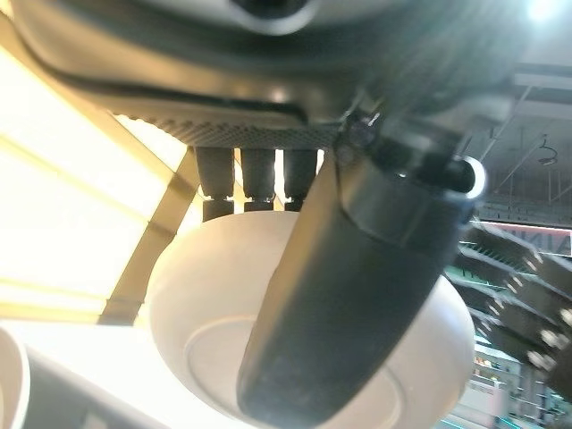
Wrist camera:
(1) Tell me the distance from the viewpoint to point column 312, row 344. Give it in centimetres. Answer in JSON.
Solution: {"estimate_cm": 7.4}
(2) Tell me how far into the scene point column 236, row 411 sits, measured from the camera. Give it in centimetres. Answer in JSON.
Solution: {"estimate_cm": 13.5}
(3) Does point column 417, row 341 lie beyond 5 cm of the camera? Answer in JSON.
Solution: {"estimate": true}
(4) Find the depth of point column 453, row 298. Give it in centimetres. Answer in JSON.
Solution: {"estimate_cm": 11.8}
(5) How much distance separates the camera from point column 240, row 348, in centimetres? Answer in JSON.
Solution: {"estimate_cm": 11.3}
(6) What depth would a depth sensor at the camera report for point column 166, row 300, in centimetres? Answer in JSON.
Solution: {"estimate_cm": 11.0}
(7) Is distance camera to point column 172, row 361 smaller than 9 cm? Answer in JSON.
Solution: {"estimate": false}
